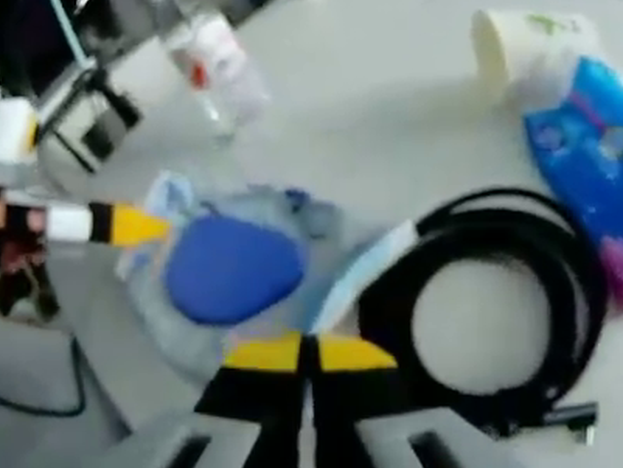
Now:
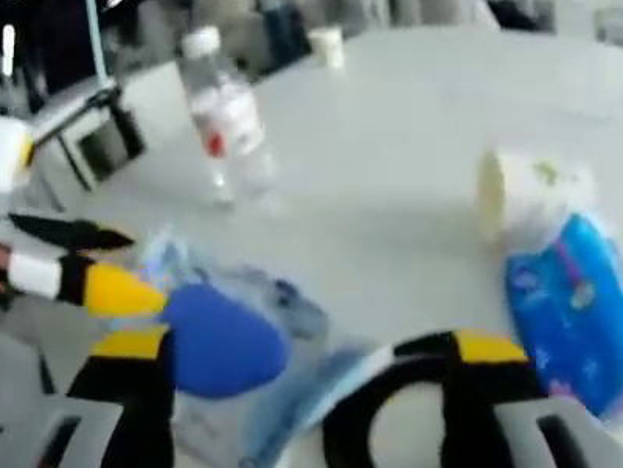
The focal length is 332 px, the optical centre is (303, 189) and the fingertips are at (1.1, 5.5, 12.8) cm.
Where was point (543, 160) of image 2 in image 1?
[536, 14]
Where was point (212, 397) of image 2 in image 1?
[233, 321]
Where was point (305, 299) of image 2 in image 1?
[316, 201]
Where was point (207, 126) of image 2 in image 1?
[185, 61]
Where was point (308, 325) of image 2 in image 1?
[323, 225]
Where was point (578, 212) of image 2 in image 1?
[586, 55]
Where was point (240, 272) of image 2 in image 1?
[246, 193]
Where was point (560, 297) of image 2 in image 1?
[590, 149]
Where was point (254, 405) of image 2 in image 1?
[277, 317]
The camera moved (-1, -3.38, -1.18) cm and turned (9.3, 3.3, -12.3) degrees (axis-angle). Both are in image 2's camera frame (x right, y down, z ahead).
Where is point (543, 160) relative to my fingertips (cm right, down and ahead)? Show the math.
Match in image 1: (536, 14)
Lens distortion: too large to triangulate
Depth by eye ≈ 19.1 cm
Right of the camera ≈ 17.1 cm
Down from the camera ≈ -2.1 cm
From the fingertips = (right, down, depth) - fingertips = (17.1, -2.1, 19.1) - (1.1, 5.5, 12.8) = (16.0, -7.6, 6.3) cm
Would the fingertips close on that exact spot? no
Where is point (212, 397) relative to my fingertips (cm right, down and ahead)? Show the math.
Match in image 1: (233, 321)
Lens distortion: too large to triangulate
Depth by eye ≈ 15.8 cm
Right of the camera ≈ -5.2 cm
Down from the camera ≈ 11.9 cm
From the fingertips = (right, down, depth) - fingertips = (-5.2, 11.9, 15.8) - (1.1, 5.5, 12.8) = (-6.3, 6.4, 3.0) cm
Would the fingertips close on that exact spot? no
